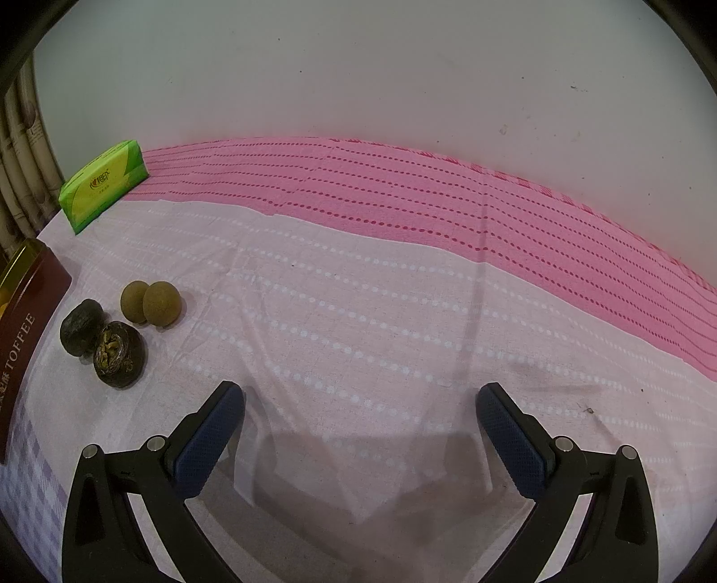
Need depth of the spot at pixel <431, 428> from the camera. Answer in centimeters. 10.3 cm
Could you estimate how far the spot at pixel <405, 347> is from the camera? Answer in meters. 0.125 m
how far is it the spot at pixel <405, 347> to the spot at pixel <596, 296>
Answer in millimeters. 151 mm
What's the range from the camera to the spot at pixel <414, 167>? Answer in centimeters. 22.8 cm
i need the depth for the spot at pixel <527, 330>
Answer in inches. 5.0 in
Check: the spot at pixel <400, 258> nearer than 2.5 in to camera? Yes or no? No
